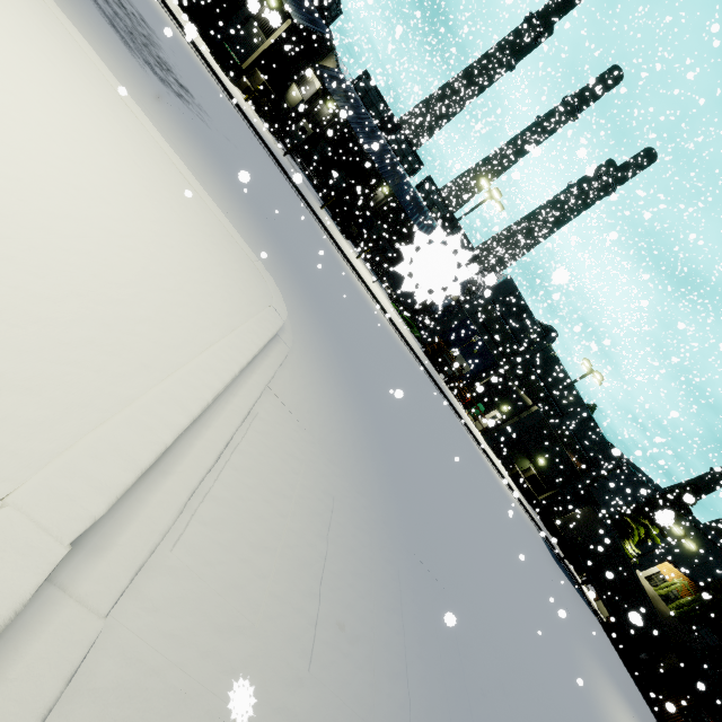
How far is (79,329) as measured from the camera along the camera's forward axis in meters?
2.33

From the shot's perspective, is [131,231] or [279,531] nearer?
[279,531]

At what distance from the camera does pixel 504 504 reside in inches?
738

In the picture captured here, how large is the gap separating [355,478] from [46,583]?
3.91 m

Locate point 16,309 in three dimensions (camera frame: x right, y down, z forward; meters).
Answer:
(-1.96, -0.29, 2.05)

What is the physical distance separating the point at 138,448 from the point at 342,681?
2.44m

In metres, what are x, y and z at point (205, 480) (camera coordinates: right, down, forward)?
(-1.23, 0.95, 2.87)

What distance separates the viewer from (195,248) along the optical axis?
4.47 m

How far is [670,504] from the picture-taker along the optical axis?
36.4m

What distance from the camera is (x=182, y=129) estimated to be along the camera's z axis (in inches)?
319

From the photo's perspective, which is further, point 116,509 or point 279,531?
point 279,531

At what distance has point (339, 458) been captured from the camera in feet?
16.9

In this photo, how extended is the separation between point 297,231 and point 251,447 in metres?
11.1

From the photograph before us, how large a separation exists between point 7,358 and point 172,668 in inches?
72.8

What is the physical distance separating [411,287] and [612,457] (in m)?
48.5

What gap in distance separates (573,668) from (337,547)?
1125 cm

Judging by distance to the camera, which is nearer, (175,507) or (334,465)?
(175,507)

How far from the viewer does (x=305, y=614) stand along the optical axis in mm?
2926

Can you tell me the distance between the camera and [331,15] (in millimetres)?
31984

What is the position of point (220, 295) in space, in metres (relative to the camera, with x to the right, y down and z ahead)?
(-1.68, -0.79, 4.31)

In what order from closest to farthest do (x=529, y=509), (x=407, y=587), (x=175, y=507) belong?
(x=175, y=507)
(x=407, y=587)
(x=529, y=509)

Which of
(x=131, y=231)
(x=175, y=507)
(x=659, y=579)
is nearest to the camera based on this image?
(x=175, y=507)

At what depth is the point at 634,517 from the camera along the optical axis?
1462 inches
